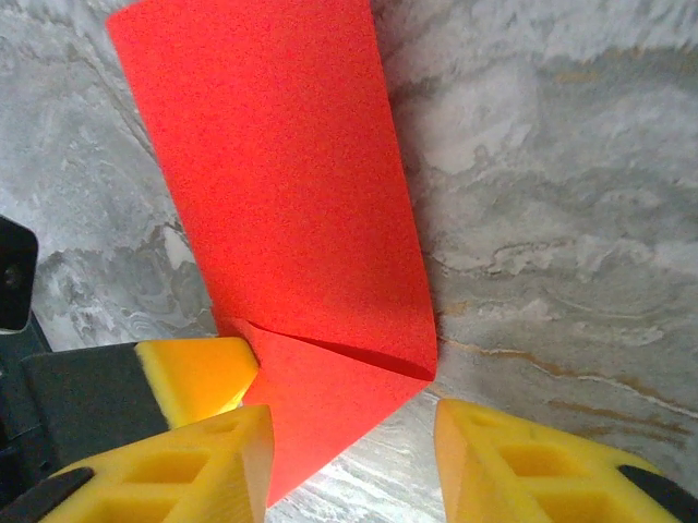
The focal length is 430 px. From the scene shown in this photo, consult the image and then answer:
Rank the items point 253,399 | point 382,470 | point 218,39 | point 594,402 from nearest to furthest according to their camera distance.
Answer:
1. point 594,402
2. point 218,39
3. point 382,470
4. point 253,399

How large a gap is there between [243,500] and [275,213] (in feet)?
0.233

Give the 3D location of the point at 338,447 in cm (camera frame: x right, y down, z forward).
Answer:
(-0.4, 6.0, 13.8)

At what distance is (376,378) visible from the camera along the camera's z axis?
0.117m

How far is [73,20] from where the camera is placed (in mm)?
162

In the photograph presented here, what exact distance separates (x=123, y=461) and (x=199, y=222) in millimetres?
91

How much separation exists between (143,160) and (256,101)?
81mm

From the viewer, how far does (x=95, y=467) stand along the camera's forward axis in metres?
0.065

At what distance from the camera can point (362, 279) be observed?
0.350 feet

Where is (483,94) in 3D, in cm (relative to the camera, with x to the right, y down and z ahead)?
(2.3, -3.0, 7.5)

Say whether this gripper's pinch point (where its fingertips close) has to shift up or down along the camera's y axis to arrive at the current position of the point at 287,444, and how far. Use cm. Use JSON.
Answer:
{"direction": "down", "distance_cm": 3.1}

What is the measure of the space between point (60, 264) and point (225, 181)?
237 mm

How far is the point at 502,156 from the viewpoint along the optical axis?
0.076 meters

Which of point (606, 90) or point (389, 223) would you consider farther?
point (389, 223)

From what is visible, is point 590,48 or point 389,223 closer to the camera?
point 590,48

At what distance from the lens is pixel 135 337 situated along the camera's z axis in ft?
0.795

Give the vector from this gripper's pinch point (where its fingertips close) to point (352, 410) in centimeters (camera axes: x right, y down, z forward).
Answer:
(0.0, 0.9, 3.4)

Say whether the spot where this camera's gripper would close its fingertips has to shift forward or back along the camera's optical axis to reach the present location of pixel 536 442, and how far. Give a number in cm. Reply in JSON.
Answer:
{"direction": "back", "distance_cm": 2.2}

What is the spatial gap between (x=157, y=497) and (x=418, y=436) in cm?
7.6

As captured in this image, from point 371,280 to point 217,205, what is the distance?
59 millimetres

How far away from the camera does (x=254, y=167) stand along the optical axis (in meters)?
0.116

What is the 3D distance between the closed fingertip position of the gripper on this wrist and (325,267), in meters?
0.040

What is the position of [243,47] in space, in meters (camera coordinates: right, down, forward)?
(-0.026, -0.052, 0.103)

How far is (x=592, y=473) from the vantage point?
0.061m

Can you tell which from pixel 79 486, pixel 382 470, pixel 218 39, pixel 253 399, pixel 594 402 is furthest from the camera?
pixel 253 399

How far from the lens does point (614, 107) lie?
0.207 ft
